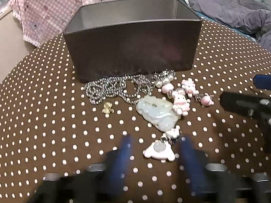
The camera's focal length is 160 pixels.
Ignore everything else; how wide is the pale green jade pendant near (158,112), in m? Around 0.027 m.
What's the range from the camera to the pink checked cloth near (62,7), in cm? Around 63.3 cm.
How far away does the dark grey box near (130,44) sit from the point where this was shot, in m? Around 0.147 m.
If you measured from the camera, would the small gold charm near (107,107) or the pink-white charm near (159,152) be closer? The pink-white charm.
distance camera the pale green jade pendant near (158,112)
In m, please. Around 0.142 m.
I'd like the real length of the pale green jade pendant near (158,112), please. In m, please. Around 0.042 m.
